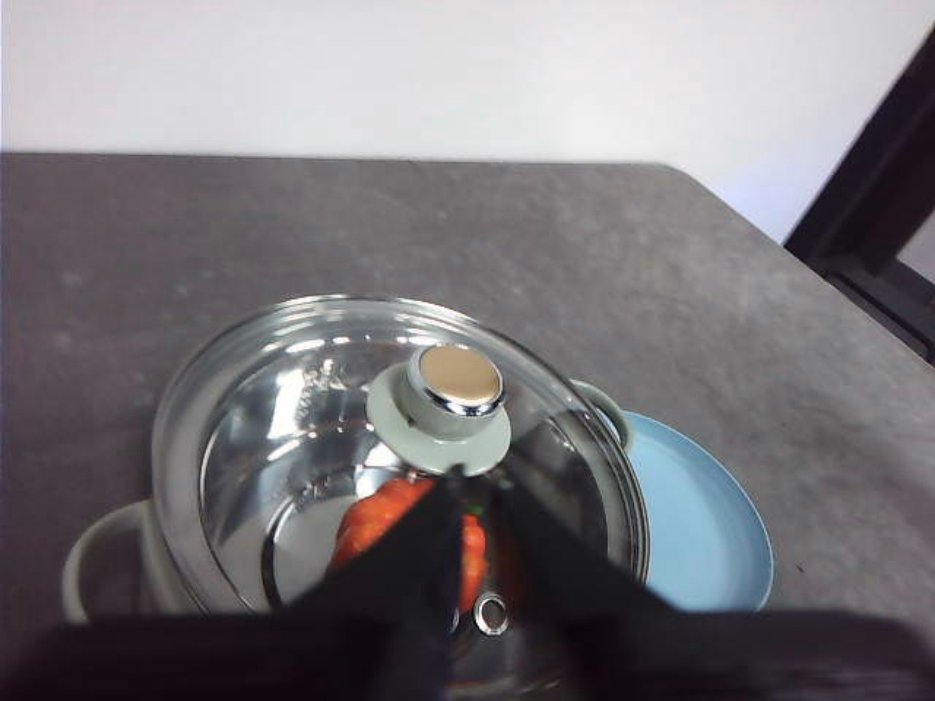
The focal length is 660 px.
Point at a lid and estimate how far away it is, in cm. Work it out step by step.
Pixel: (297, 412)
Edge pixels: (154, 464), (605, 427)
Size in pixels = sqrt((605 - 154)**2 + (464 - 427)**2) = 453 px
Physical size ~ 23.9 cm
Depth = focal length * physical size / size in pixels = 660 * 23.9 / 453 = 34.8 cm
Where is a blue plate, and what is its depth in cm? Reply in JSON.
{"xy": [709, 541], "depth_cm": 52.5}
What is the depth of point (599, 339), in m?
0.70
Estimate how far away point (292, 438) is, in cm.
38.2
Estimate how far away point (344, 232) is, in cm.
69.8
